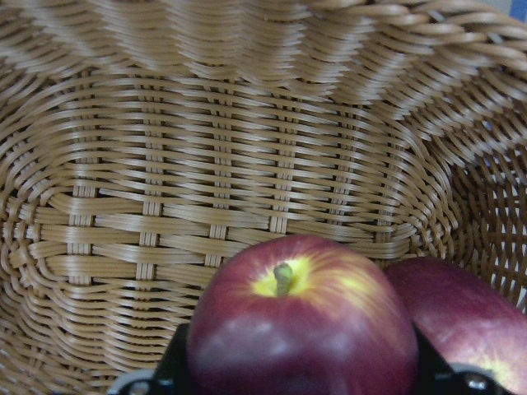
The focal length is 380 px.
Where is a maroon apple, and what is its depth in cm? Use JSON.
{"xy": [299, 317], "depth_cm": 11.1}
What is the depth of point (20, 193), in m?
0.185
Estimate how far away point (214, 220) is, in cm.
19.9
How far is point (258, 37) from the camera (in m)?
0.159
